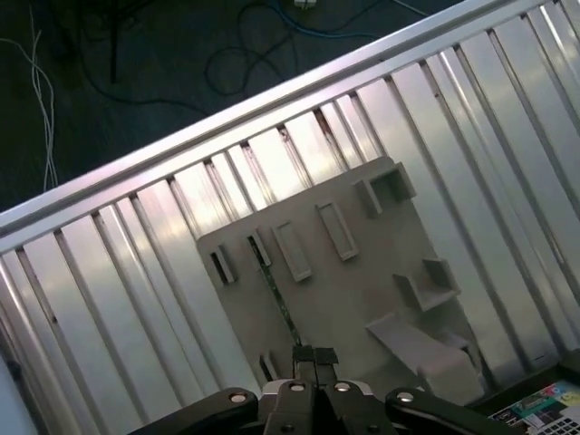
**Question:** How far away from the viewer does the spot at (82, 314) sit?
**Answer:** 13.4in

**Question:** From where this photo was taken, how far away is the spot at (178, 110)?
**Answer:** 45.9in

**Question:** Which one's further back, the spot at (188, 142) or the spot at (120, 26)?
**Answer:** the spot at (120, 26)

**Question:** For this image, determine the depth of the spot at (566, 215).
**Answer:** 14.1in

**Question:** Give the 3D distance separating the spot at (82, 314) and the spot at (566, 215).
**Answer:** 19.2in

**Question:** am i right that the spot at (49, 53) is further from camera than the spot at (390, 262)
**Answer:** yep

